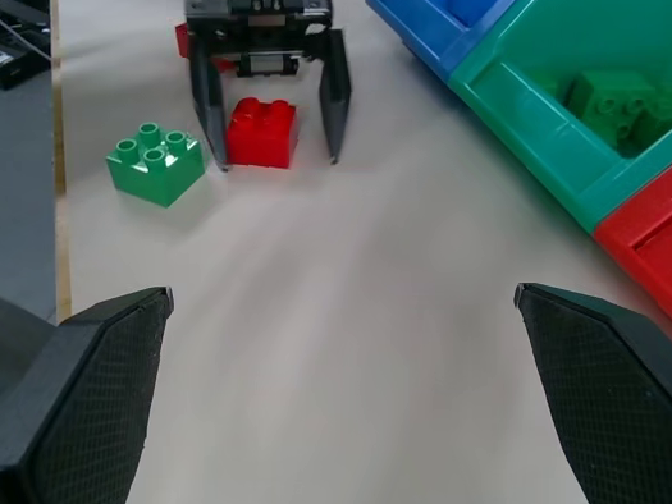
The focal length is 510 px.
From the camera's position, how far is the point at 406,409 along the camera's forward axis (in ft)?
0.575

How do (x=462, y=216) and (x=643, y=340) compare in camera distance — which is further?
(x=462, y=216)

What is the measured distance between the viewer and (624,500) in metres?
0.070

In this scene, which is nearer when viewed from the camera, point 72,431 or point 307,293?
point 72,431

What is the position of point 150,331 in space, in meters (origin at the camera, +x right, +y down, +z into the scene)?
(-0.033, 0.014, 0.088)

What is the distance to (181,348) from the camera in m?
0.189

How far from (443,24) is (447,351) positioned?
7.39 inches

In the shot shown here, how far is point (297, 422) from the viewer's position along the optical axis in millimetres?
171

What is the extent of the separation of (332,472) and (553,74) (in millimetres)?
238

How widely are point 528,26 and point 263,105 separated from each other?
0.451 feet

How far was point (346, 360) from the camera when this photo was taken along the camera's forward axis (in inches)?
7.40

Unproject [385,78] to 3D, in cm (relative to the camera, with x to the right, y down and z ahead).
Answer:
(3.2, -11.3, 33.2)

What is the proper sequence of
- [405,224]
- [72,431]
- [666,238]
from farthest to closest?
1. [405,224]
2. [666,238]
3. [72,431]

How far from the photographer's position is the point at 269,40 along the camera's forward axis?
0.284 metres

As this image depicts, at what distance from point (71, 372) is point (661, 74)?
1.153ft

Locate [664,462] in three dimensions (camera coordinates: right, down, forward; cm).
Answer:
(4.1, 2.6, 6.3)

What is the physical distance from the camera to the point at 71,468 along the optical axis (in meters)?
0.059

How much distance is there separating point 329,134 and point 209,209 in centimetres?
7.4

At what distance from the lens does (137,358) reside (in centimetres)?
8.3

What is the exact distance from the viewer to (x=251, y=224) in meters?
0.236

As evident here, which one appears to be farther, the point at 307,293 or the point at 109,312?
the point at 307,293

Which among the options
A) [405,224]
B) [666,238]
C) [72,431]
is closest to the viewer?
[72,431]

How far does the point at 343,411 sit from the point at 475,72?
7.14 inches
